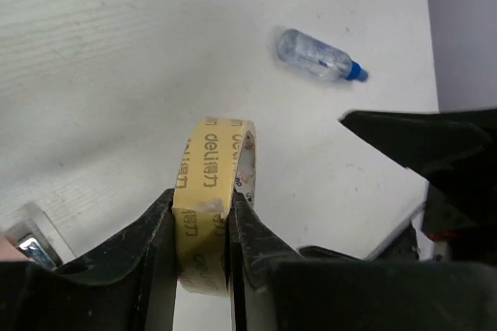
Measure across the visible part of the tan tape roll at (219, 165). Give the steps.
Real size ≈ 6.4 cm
Edges: (200, 292), (224, 119)
Size in pixels = sqrt((224 - 200)^2 + (292 - 119)^2) = 175 px
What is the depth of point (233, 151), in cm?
12.4
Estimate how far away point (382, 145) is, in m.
0.238
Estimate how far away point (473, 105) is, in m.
0.607
